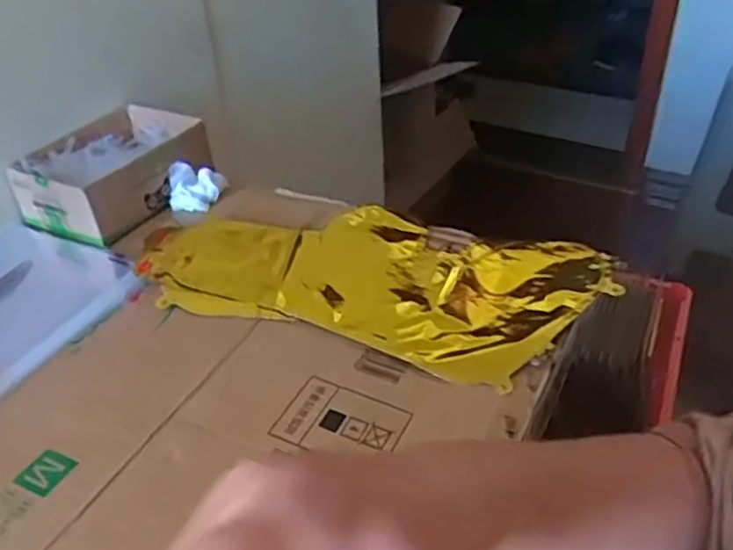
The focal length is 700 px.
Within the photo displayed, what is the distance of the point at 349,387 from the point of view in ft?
1.842

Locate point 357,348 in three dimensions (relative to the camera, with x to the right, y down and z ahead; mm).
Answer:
(-8, 62, 590)

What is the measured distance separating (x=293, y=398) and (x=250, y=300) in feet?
0.409

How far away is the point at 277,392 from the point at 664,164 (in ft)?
7.534

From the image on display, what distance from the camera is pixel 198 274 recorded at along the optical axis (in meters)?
0.681

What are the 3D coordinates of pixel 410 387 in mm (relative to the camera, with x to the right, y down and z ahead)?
(36, 91, 565)

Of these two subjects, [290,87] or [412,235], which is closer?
[412,235]

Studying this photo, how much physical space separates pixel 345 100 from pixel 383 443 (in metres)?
1.316

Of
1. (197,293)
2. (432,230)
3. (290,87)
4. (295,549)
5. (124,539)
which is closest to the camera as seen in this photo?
(295,549)

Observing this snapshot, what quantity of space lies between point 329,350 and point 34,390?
240 mm

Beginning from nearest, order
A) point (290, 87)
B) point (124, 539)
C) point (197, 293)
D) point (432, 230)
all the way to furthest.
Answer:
point (124, 539)
point (197, 293)
point (432, 230)
point (290, 87)

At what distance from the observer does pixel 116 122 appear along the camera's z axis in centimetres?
86.6

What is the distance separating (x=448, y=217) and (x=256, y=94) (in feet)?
4.162

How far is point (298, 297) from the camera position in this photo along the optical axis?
63.8 cm

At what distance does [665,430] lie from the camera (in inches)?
13.88

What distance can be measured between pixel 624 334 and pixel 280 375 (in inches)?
21.48

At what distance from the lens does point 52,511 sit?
481 millimetres

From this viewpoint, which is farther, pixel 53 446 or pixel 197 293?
pixel 197 293

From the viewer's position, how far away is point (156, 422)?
542 mm

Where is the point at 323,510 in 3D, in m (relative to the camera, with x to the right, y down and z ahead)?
(-0.011, 0.063, 0.187)

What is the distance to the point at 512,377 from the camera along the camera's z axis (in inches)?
22.42

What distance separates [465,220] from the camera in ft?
9.211

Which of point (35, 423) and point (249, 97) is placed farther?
point (249, 97)
